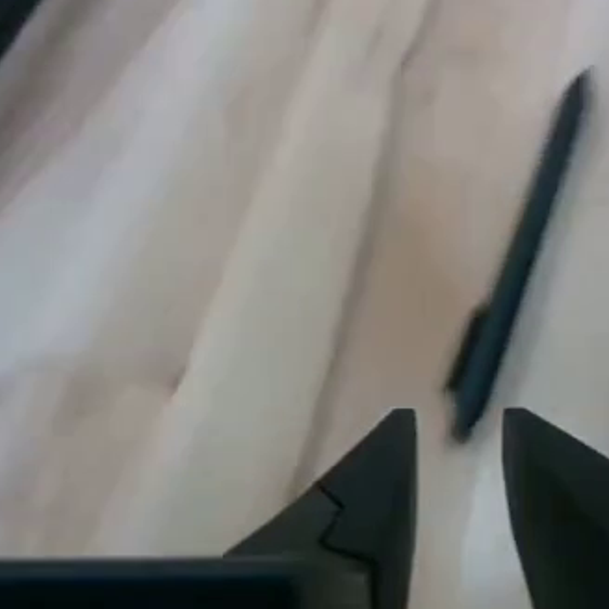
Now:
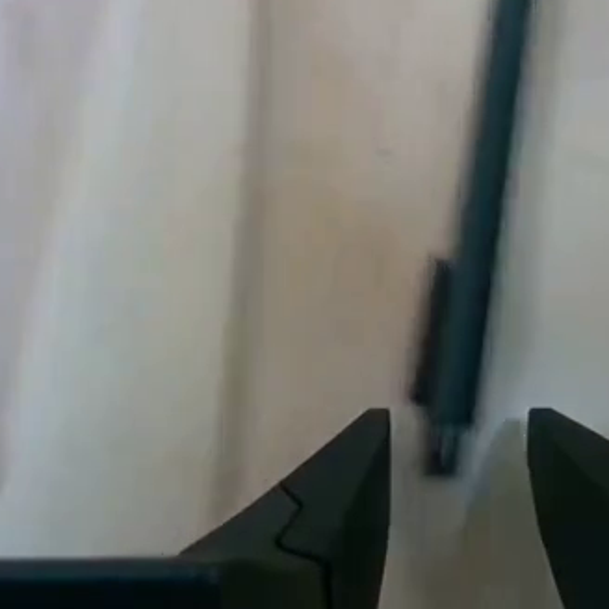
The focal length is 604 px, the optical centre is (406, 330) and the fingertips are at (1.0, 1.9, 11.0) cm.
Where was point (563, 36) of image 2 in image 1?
[588, 174]
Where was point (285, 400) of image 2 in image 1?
[364, 387]
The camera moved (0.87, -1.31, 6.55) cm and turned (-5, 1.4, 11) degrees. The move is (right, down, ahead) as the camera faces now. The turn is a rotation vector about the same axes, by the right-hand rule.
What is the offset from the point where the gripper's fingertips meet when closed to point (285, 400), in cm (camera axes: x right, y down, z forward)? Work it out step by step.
Match in image 1: (364, 387)
Lens distortion: small
With the camera's turn undone = (364, 387) rotated by (5, -1.4, -11) degrees = (356, 343)
Shift in x = 356 − 285 = 71 px
Pixels from centre = 356 − 406 = -50 px
Depth = (focal length × move right − pixels from centre × move ahead) / shift = (604 × 0.87 − (-50) × 6.55) / 71 = (525.48 − (-327.5)) / 71 = 852.98 / 71 = 12.0 cm
Right of the camera = (x − centre x) × depth / focal length = (285 − 406) × 12.0 / 604 = -2.4 cm
Down from the camera = (y − centre y) × depth / focal length = (400 − 330) × 12.0 / 604 = 1.4 cm
Offset = (right, down, depth) − fingertips = (-2.4, 1.4, 12.0) − (1.0, 1.9, 11.0) = (-3.4, -0.5, 1.0) cm
Would closing now pinch that exact spot? maybe
